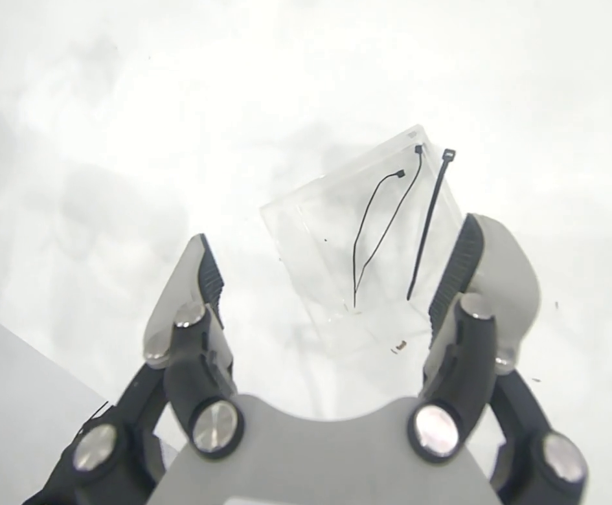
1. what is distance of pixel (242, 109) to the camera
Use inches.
Approx. 7.3 inches.
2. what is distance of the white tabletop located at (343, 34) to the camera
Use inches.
Approx. 6.0 inches.
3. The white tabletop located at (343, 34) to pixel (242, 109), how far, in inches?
Approx. 3.1 inches.
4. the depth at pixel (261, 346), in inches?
Approx. 9.1 inches.
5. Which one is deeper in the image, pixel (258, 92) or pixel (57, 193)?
Pixel (57, 193).
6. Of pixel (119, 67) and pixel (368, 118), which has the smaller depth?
Pixel (368, 118).
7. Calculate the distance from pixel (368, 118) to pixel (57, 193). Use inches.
Approx. 11.0 inches.
